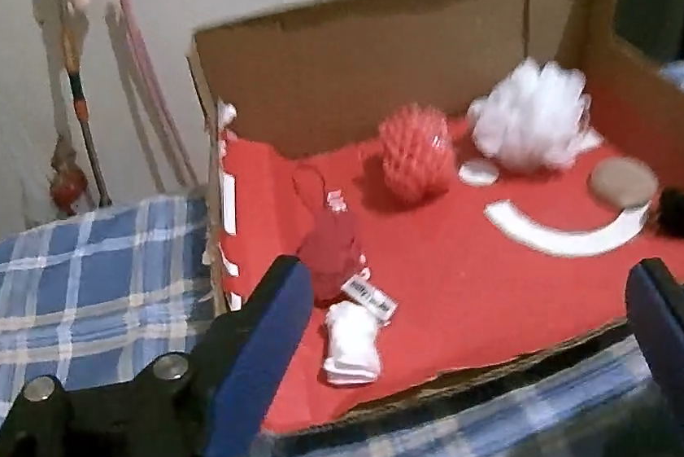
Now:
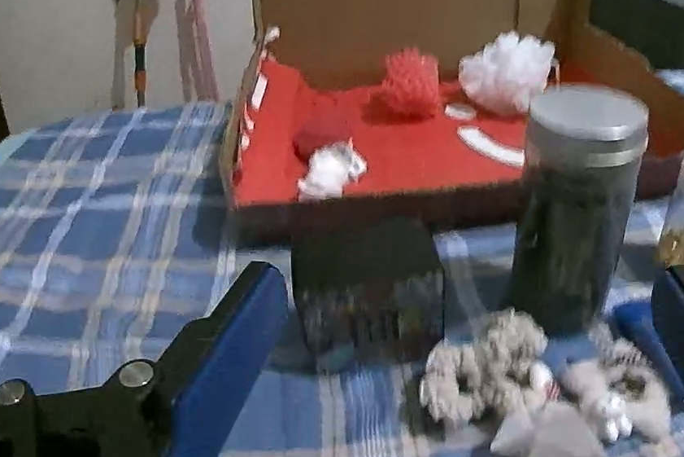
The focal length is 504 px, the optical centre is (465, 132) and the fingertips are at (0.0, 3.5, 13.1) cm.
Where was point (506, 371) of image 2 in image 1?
out of view
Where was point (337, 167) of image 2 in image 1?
[362, 319]
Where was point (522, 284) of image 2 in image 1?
[622, 449]
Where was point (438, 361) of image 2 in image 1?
out of view
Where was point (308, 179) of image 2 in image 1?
[335, 356]
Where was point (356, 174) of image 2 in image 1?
[387, 317]
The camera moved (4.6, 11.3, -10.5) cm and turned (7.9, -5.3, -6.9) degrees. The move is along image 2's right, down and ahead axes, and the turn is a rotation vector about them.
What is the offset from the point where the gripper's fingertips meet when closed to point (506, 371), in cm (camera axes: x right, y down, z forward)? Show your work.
Same point in image 1: out of view, so can't triangulate
Depth ≈ 21.2 cm
Right of the camera ≈ 1.9 cm
Down from the camera ≈ 10.9 cm
Offset = (right, down, depth) - fingertips = (1.9, 10.9, 21.2) - (0.0, 3.5, 13.1) = (1.9, 7.4, 8.1) cm
Between the fingers? no
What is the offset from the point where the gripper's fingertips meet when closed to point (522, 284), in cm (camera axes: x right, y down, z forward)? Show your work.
Same point in image 1: (622, 449)
Lens distortion: too large to triangulate
Depth ≈ 25.8 cm
Right of the camera ≈ 3.0 cm
Down from the camera ≈ 8.1 cm
Offset = (right, down, depth) - fingertips = (3.0, 8.1, 25.8) - (0.0, 3.5, 13.1) = (3.0, 4.6, 12.7) cm
Between the fingers? no
